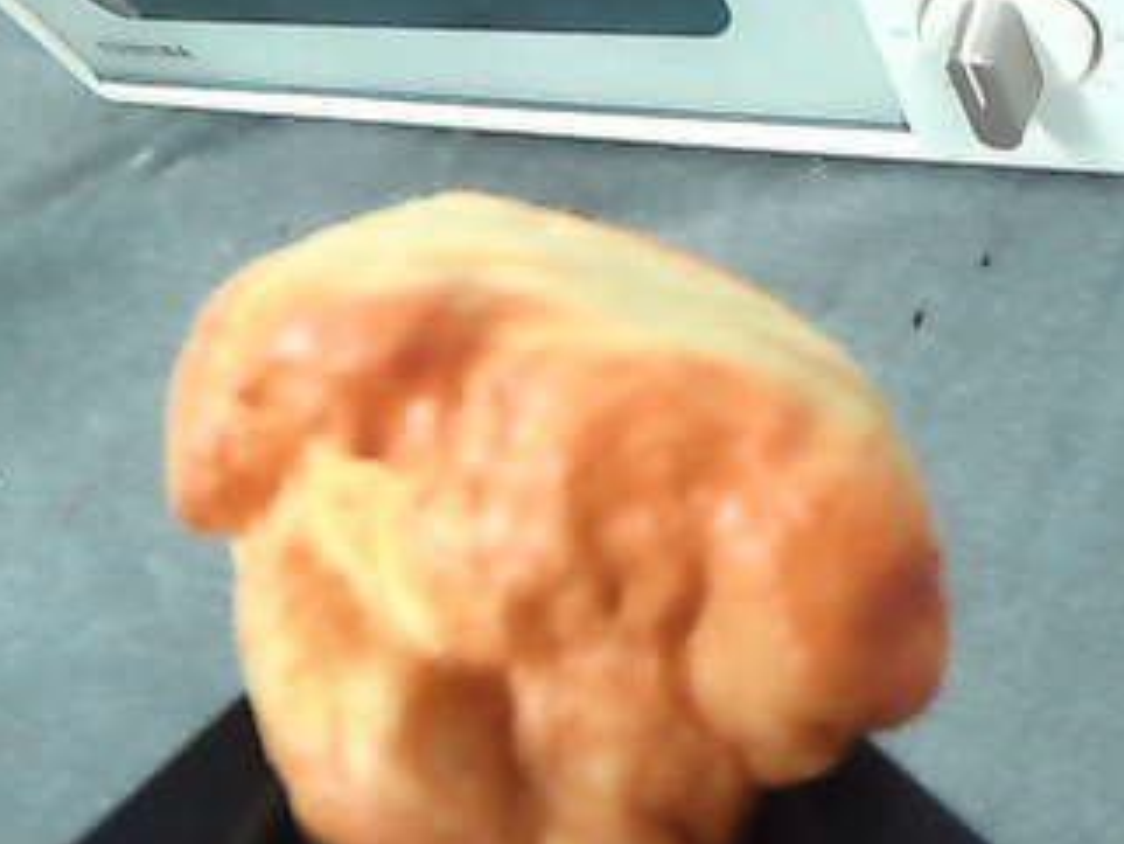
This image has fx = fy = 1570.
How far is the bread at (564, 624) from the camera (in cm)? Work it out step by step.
Real size ~ 4.0 cm
Edges: (272, 752), (917, 470)
Apparent size = sqrt((917 - 272)**2 + (752 - 470)**2) = 704 px
Distance from the camera = focal length * real size / apparent size = 1570 * 4.0 / 704 = 8.9 cm
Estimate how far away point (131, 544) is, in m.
0.473
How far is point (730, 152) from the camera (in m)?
0.449
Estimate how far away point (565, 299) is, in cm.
9.4
